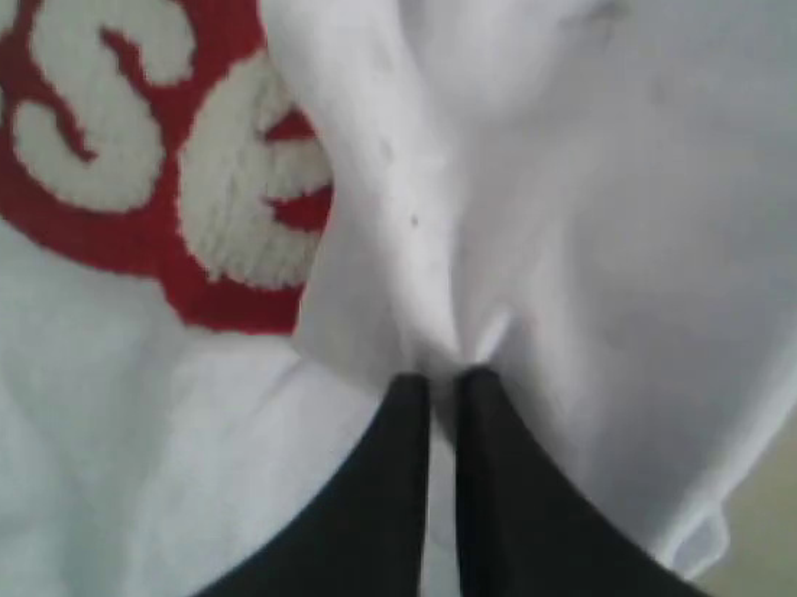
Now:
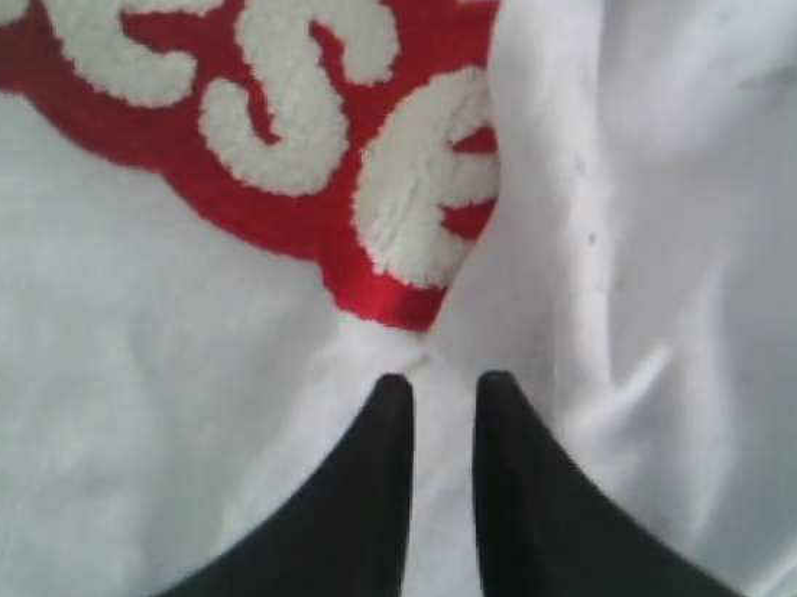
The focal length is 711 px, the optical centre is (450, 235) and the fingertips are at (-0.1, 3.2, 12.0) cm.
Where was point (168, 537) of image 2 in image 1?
[80, 577]
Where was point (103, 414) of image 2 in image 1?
out of view
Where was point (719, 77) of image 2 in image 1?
[531, 23]
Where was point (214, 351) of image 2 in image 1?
[81, 383]
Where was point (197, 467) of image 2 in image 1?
[91, 502]
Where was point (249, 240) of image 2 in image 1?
[88, 264]
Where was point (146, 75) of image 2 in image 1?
out of view
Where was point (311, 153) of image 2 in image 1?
[128, 165]
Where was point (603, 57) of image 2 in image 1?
[405, 18]
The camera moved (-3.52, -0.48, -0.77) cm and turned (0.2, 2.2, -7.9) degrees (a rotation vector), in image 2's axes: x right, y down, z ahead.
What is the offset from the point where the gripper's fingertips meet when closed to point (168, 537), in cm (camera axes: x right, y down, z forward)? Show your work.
Match in image 1: (80, 577)
Lens distortion: small
Corrected for the turn = (80, 577) rotated by (-0.2, -2.2, 7.9) degrees = (-1, 530)
Parallax in x = -1 − 168 = -169 px
Pixels from centre = -1 − 450 = -451 px
Depth = (focal length × move right − pixels from centre × move ahead) / parallax = (711 × (-3.52) − (-451) × (-0.77)) / (-169) = (-2502.72 − 347.27) / (-169) = -2849.99 / (-169) = 16.9 cm
Right of the camera = (x − centre x) × depth / focal length = (168 − 450) × 16.9 / 711 = -6.7 cm
Down from the camera = (y − centre y) × depth / focal length = (537 − 235) × 16.9 / 711 = 7.2 cm
Offset = (right, down, depth) − fingertips = (-6.7, 7.2, 16.9) − (-0.1, 3.2, 12.0) = (-6.6, 4.0, 4.9) cm
Is that point where the fingertips would close? no
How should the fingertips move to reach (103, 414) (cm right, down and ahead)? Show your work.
Match in image 1: out of view, so can't triangulate
Estimated depth ≈ 16.3 cm
Right of the camera = (x − centre x) × depth / focal length = (103 − 450) × 16.3 / 711 = -8.0 cm
Down from the camera = (y − centre y) × depth / focal length = (414 − 235) × 16.3 / 711 = 4.1 cm
Offset = (right, down, depth) − fingertips = (-8.0, 4.1, 16.3) − (-0.1, 3.2, 12.0) = (-7.9, 0.9, 4.3) cm
Is that point where the fingertips would close? no
